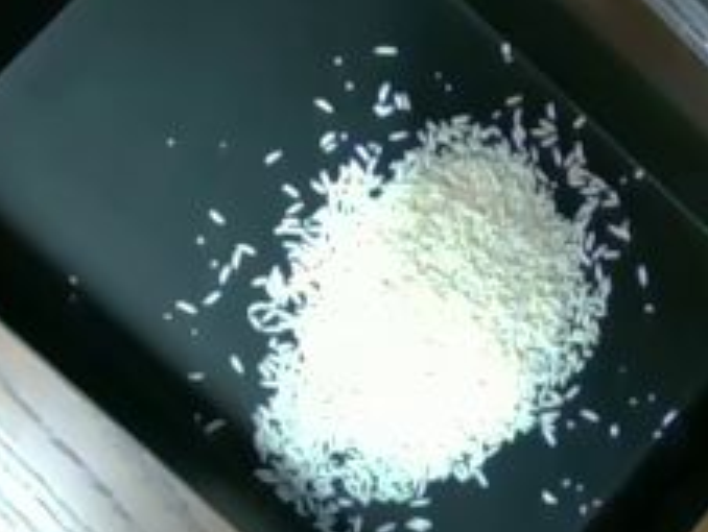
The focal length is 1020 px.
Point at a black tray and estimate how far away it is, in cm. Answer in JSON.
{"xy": [83, 117], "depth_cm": 34.0}
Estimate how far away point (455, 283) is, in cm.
34.9
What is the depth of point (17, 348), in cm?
33.5
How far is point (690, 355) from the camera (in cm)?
35.8
